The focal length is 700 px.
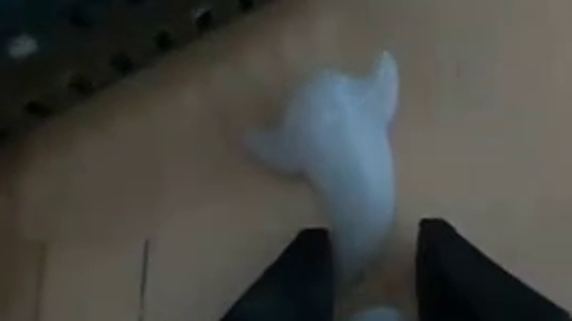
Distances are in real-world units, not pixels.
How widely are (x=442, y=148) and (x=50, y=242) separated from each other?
0.195ft

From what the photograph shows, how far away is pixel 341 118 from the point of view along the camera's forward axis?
0.103 m

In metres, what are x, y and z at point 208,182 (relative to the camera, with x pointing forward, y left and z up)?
(0.104, 0.011, -0.003)

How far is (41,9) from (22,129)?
0.120ft

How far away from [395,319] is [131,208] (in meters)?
0.041

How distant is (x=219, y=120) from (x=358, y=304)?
34 mm

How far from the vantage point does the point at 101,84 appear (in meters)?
0.102

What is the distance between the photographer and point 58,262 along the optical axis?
10.2 centimetres

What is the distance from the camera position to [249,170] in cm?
10.5

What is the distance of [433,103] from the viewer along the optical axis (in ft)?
0.352

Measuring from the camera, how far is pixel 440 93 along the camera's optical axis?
0.355ft

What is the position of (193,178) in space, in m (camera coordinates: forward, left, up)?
(0.104, 0.014, -0.003)

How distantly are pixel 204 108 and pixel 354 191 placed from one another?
0.084 ft

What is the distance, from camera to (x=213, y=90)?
0.349 ft

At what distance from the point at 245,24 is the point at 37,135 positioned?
35mm

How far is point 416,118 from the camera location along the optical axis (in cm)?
10.7

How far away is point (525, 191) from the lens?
0.350ft

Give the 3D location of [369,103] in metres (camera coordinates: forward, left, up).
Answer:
(0.105, -0.013, 0.009)
